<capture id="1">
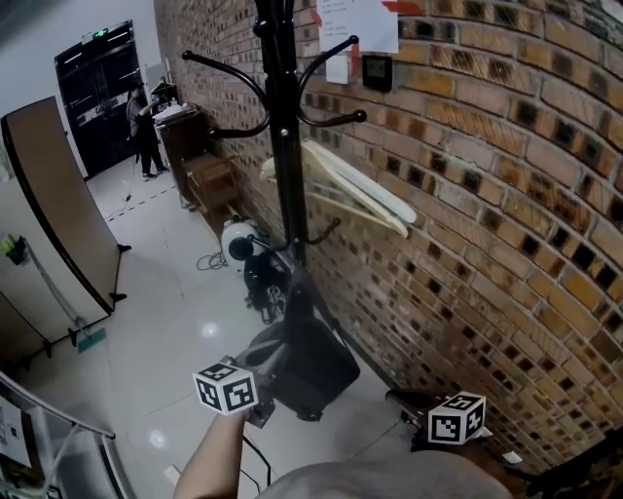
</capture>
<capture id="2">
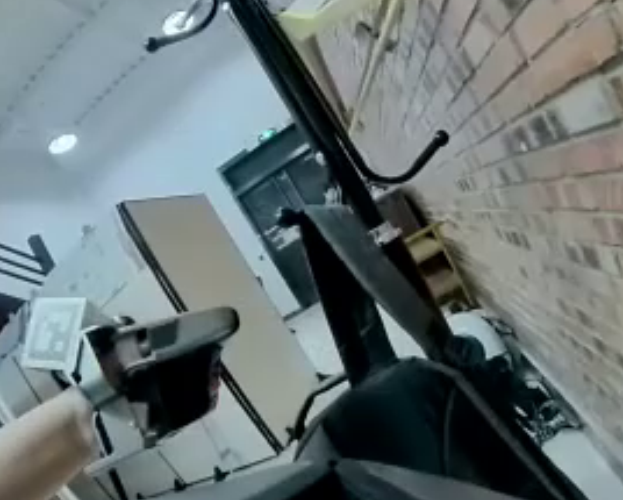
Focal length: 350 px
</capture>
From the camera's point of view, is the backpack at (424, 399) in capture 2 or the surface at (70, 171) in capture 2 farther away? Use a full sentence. Comparing how far the surface at (70, 171) in capture 2 and the backpack at (424, 399) in capture 2 are from the camera, the farther is the surface at (70, 171) in capture 2.
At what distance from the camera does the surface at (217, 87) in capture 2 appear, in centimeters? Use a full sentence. Measured from the camera, the surface at (217, 87) in capture 2 is 573.8 cm away.
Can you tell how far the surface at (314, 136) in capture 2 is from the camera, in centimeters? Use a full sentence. Relative to the camera, the surface at (314, 136) in capture 2 sits at a depth of 42.6 cm.
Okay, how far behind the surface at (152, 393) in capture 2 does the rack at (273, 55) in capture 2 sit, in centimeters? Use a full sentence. The front-to-back separation from the surface at (152, 393) in capture 2 back to the rack at (273, 55) in capture 2 is 15.9 cm.
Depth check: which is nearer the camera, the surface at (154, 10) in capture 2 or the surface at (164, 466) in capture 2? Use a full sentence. Checking the surface at (154, 10) in capture 2 against the surface at (164, 466) in capture 2, the one with less depth is the surface at (164, 466) in capture 2.
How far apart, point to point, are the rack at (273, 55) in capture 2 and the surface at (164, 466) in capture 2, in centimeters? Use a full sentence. Going straight from the rack at (273, 55) in capture 2 to the surface at (164, 466) in capture 2 covers 273.9 cm.
